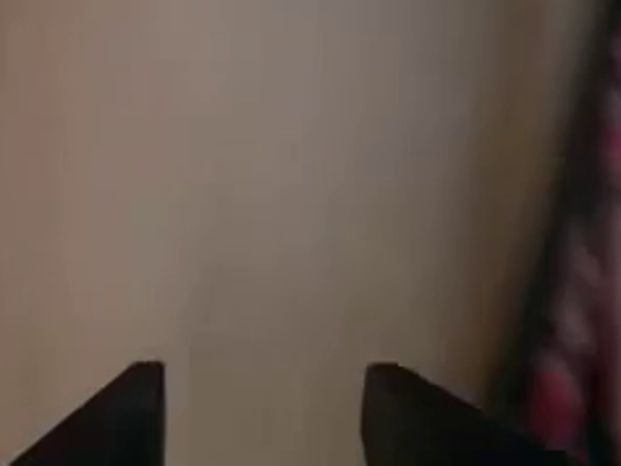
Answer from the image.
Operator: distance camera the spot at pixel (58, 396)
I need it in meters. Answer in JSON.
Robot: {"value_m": 0.198}
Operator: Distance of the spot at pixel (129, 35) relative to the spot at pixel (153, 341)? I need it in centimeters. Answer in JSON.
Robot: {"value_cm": 7.6}
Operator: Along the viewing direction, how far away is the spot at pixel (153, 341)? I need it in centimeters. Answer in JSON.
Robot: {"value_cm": 20.0}
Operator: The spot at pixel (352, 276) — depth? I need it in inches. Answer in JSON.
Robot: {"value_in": 8.1}
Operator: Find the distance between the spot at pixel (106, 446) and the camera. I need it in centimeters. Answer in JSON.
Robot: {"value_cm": 7.7}
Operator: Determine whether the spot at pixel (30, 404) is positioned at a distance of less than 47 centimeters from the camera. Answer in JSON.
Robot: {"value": true}
